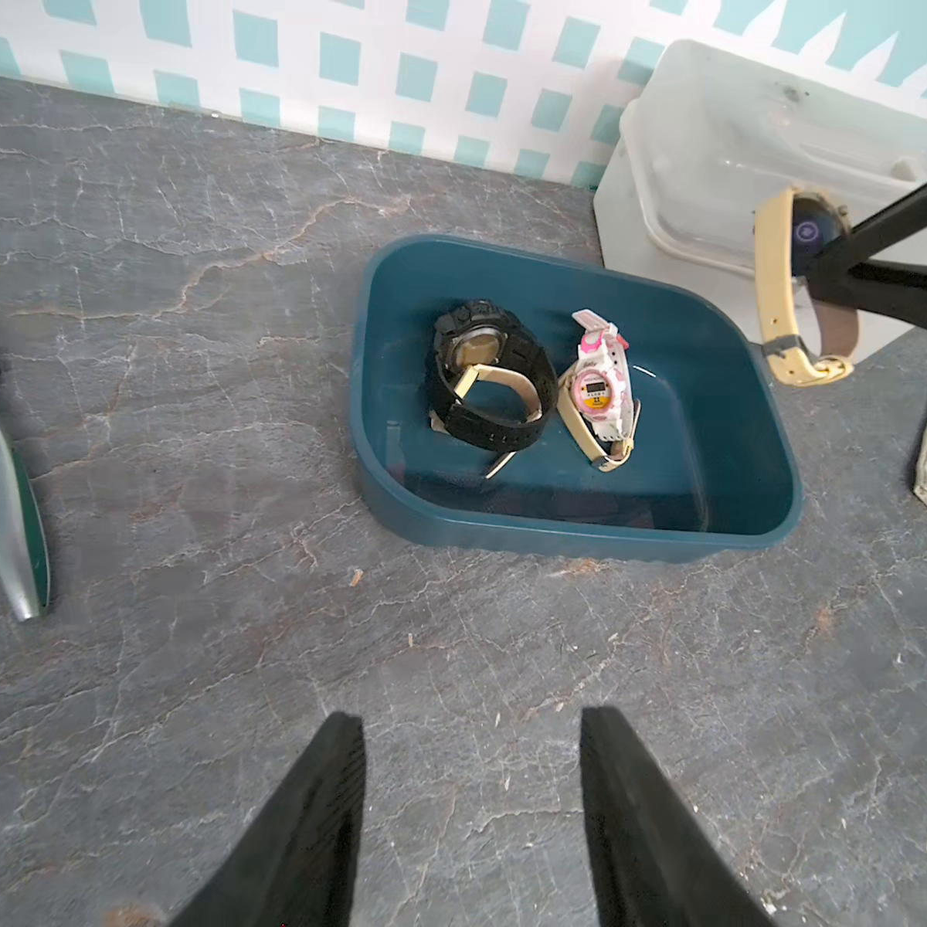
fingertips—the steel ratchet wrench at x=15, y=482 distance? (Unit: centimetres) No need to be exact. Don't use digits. Twenty-three centimetres.
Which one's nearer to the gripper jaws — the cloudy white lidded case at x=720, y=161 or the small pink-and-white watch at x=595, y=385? The small pink-and-white watch.
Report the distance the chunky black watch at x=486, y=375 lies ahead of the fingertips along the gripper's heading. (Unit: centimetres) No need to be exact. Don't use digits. Twenty-four centimetres.
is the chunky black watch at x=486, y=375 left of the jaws No.
